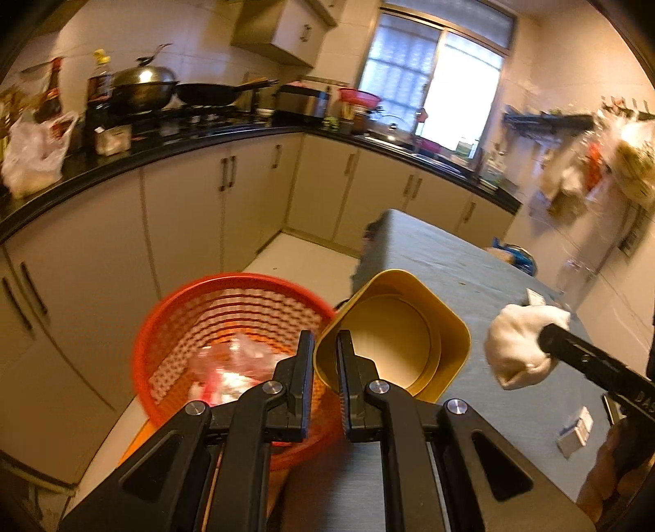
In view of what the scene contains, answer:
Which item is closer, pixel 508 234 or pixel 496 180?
pixel 508 234

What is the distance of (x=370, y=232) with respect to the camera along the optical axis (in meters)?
0.697

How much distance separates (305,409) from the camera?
0.236ft

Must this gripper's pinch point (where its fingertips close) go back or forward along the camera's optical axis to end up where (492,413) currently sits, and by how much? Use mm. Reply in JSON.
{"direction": "forward", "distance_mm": 70}

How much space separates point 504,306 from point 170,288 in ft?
3.136

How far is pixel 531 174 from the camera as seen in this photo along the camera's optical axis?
1100mm

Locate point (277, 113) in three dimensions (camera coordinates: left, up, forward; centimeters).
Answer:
(30.8, 101.1, 135.1)

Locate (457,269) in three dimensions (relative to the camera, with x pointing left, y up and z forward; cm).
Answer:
(-26.1, 0.6, 44.9)

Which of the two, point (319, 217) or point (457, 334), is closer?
point (457, 334)

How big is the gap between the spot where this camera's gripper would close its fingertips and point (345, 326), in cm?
1.4

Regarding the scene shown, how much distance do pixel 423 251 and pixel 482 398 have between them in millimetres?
308

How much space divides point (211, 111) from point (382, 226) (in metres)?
0.912

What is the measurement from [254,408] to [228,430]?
1.1cm

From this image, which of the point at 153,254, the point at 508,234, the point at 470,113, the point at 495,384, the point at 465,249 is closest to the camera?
the point at 495,384

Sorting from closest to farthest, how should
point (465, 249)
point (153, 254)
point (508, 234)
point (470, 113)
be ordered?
point (465, 249)
point (153, 254)
point (508, 234)
point (470, 113)

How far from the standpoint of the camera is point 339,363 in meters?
0.095

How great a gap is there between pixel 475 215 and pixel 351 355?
1.614 metres

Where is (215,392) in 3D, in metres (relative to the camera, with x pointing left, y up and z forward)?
(0.122, -0.132, 0.236)

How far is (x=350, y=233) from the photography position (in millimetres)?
1679

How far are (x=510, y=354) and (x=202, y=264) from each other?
100.5cm

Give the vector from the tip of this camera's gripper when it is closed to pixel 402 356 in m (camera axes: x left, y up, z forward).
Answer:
(-0.044, -0.013, 0.003)

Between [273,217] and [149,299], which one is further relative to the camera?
[273,217]

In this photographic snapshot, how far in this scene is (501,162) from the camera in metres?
1.455

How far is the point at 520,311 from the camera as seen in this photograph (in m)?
0.135

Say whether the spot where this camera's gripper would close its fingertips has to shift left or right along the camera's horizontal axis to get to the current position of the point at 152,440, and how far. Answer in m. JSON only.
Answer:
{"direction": "left", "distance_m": 0.050}

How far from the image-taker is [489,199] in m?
1.279

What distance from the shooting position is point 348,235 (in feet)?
5.537
